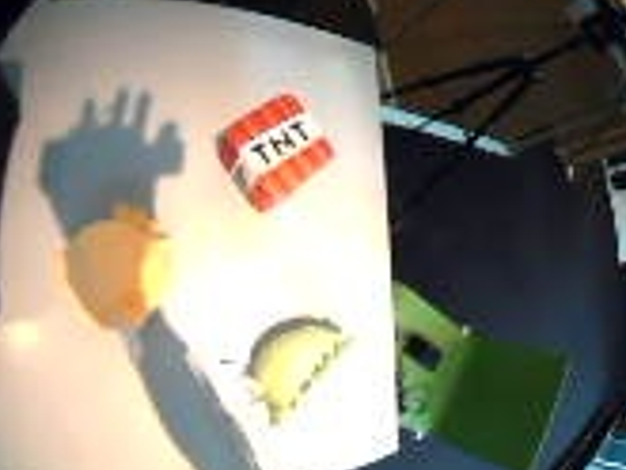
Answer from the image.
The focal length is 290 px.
The estimated depth of the surface at x=206, y=24 from the camera is 424 mm.
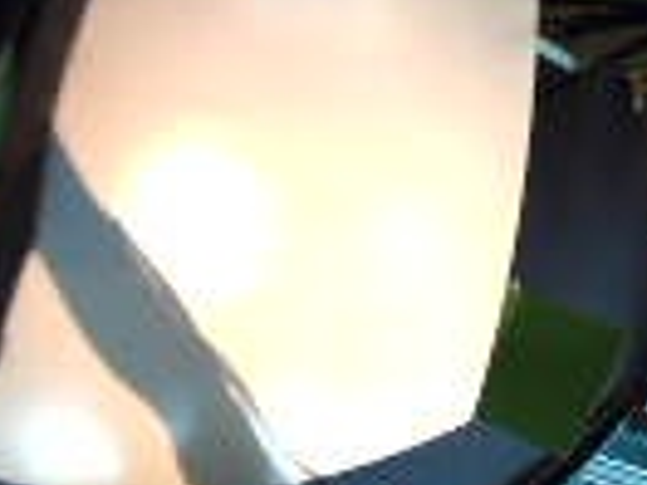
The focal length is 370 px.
The estimated depth of the surface at x=365, y=399 from the camera is 464 mm.
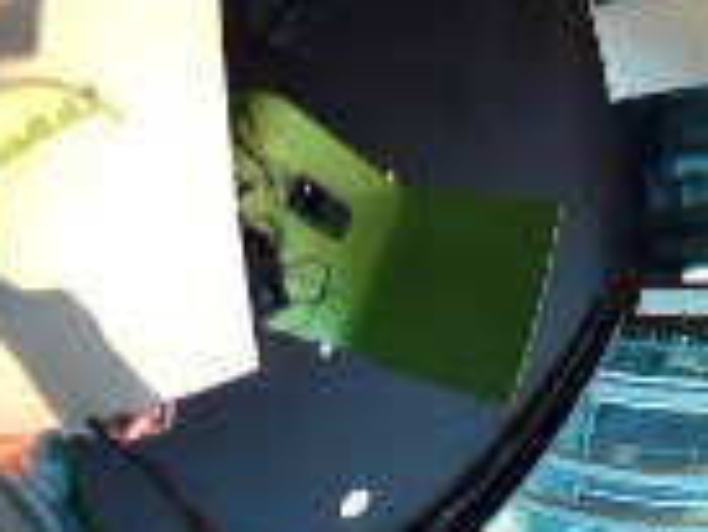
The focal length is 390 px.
The estimated depth of the surface at x=416, y=250 from the camera is 881 mm.
